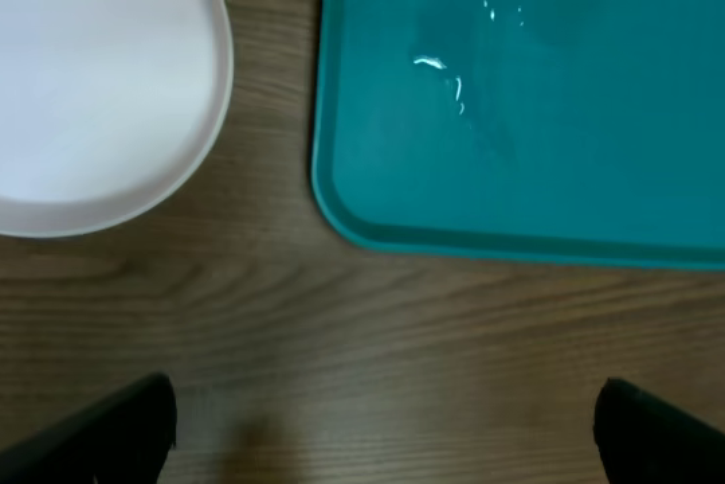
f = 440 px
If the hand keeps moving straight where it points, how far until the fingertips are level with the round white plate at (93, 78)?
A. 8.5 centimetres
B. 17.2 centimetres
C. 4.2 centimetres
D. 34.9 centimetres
B
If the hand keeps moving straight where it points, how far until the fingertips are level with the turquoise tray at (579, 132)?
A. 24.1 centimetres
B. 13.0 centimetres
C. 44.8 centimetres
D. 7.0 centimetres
A
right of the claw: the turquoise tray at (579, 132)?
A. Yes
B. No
A
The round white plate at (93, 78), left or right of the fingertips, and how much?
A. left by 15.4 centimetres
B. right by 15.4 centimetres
A
